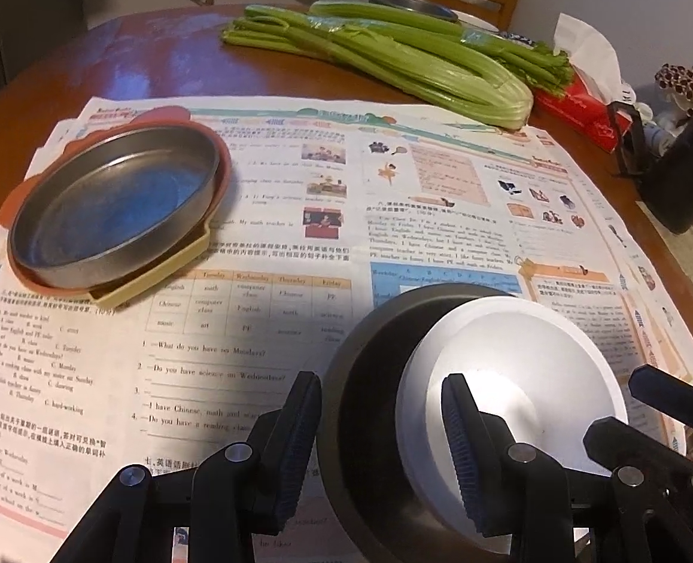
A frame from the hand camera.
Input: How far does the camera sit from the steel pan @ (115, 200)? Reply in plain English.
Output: 7.8 inches from the camera.
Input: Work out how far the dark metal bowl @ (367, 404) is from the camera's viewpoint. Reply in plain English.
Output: The depth is 5.3 inches.
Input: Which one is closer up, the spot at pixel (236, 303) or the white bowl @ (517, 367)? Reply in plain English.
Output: The white bowl @ (517, 367), by the look of it.
